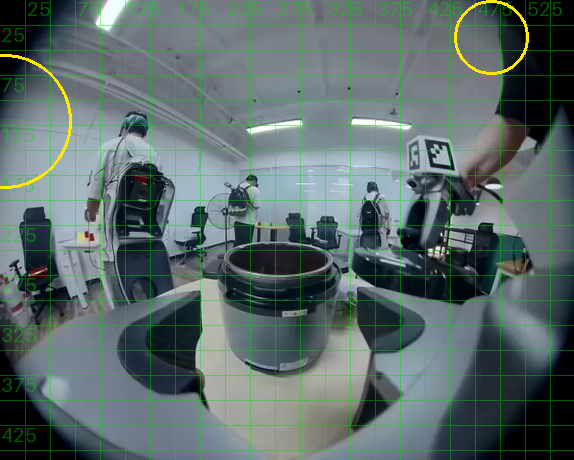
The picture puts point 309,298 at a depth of 0.6 feet.
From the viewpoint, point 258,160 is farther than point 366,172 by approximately 2.6 feet.
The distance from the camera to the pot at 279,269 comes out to 1.2 feet.
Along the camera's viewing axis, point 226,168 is 12.9 feet out.
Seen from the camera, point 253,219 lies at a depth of 7.6 feet.
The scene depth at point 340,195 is 11.5 feet.
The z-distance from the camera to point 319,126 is 11.0 feet.
